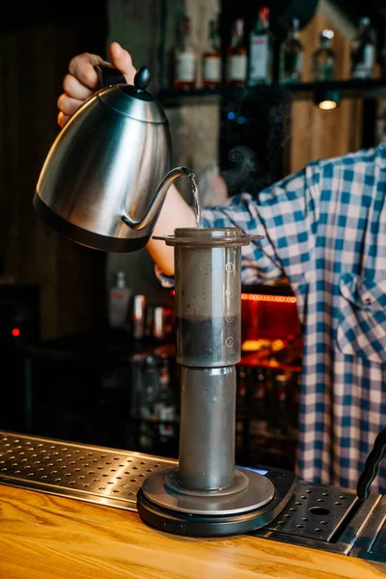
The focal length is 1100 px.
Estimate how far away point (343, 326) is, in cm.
167.4
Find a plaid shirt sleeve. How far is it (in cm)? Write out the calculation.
Pixel: (273, 223)
Edges: (163, 285), (317, 182)
Size in pixels = √((317 - 163)² + (285 - 182)²) = 185 px
Physical size ≈ 28.2 cm
Depth = focal length × physical size / size in pixels = 1100 × 28.2 / 185 = 167.7 cm
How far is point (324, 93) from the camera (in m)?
2.487
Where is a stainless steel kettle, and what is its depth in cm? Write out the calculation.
Pixel: (109, 167)
Edges: (86, 244), (140, 68)
Size in pixels = √((140 - 86)² + (244 - 68)²) = 184 px
Physical size ≈ 19.8 cm
Depth = focal length × physical size / size in pixels = 1100 × 19.8 / 184 = 118.4 cm
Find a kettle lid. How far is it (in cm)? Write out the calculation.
Pixel: (134, 98)
Edges: (104, 82), (164, 112)
Size in pixels = √((164 - 104)² + (112 - 82)²) = 67 px
Physical size ≈ 7.2 cm
Depth = focal length × physical size / size in pixels = 1100 × 7.2 / 67 = 118.2 cm
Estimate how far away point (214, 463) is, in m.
1.141
